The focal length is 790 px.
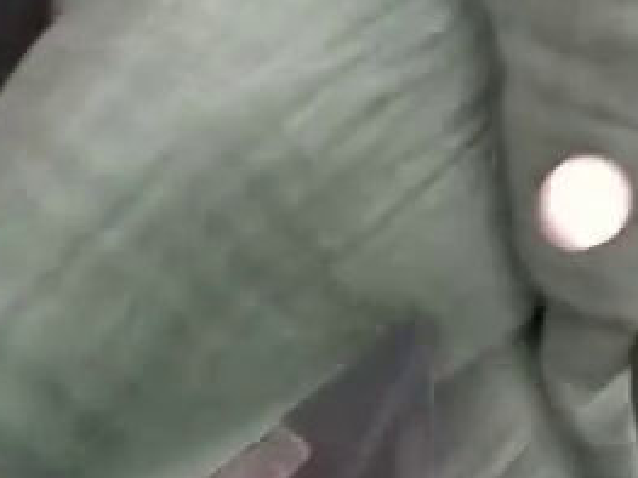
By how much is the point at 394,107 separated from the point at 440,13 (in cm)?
1.5

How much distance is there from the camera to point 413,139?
0.340 ft

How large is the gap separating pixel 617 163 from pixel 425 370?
0.124 ft

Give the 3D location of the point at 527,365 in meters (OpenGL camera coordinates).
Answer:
(0.032, -0.019, -0.116)

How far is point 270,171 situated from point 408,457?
0.135ft

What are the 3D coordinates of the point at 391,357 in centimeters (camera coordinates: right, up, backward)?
(0.9, -1.4, -9.2)

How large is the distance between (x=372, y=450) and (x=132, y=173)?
0.175 feet

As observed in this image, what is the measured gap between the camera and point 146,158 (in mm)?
106

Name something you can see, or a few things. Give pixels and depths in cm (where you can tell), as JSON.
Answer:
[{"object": "white button", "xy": [583, 200], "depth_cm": 10.1}, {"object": "shirt", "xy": [542, 474]}]

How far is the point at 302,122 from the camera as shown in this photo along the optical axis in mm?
103

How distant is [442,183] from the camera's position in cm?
10.4

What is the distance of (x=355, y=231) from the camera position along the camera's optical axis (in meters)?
0.106

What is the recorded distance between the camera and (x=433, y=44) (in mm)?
104

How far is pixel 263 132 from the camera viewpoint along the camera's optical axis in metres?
0.103

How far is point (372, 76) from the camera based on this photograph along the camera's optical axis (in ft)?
0.339
